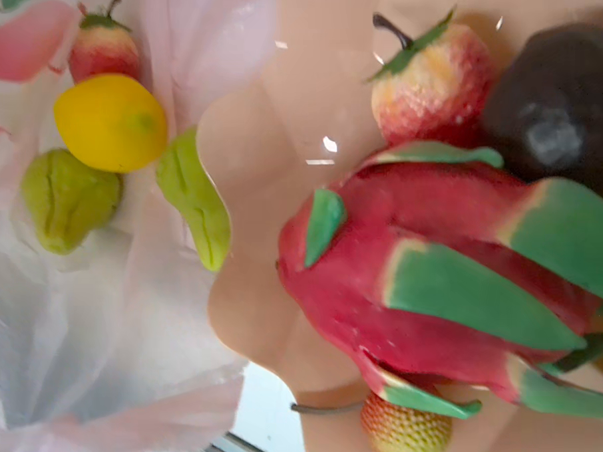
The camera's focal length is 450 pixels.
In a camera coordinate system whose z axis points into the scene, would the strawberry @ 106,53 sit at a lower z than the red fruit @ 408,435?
no
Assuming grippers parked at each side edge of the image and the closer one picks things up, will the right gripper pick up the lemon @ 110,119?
no
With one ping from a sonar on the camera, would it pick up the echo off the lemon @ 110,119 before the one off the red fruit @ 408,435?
no
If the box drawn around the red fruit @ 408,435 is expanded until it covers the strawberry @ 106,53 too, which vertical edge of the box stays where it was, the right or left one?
right
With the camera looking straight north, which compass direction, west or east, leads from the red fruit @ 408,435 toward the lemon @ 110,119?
west
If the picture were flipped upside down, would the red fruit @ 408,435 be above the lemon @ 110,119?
yes
